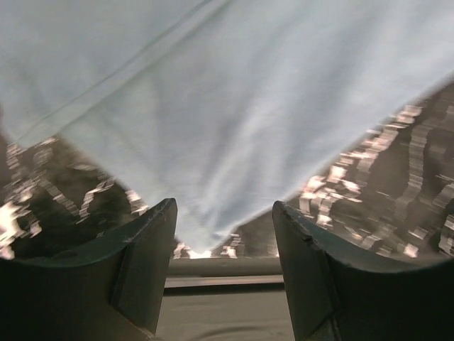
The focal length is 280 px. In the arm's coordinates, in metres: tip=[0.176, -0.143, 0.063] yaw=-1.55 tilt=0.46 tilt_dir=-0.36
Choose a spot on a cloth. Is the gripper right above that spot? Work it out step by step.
Cloth: at (213, 103)
Spot straight below the gripper: (210, 165)
Gap right in the image ≈ 0.002 m
Gap up in the image ≈ 0.045 m
Image right, in the arm's axes = (cos(yaw), sin(yaw)) = (cos(-1.55), sin(-1.55)) = (0.021, -1.000)
Image up, in the arm's axes = (-sin(yaw), cos(yaw)) = (1.000, 0.021)
Move = gap right × image right + gap up × image up = 0.002 × (0.021, -1.000) + 0.045 × (1.000, 0.021) = (0.045, -0.001) m
Target = tip + move = (0.176, -0.143) + (0.045, -0.001) = (0.221, -0.144) m
Distance to move = √(0.045² + (-0.001)²) = 0.045 m
Lined up (within 0.02 m)? 0.045 ≥ 0.02, so no
